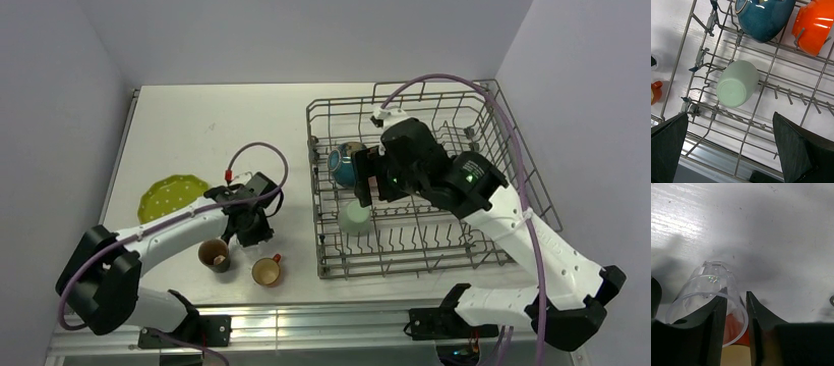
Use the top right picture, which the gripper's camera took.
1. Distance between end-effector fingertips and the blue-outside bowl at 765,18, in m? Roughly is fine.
approx. 0.19 m
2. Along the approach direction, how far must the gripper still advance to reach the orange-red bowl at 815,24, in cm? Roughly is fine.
approx. 18 cm
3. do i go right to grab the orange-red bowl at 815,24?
yes
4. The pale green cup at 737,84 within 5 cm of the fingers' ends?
no
